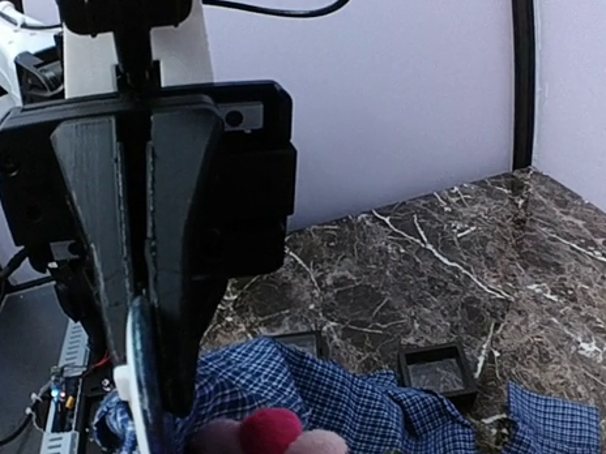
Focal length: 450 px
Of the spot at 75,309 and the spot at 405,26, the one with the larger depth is the spot at 405,26.
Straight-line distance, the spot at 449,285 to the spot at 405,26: 16 inches.
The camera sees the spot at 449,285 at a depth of 22 inches.
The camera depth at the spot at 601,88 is 23 inches.
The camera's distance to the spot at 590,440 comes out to 12 inches.
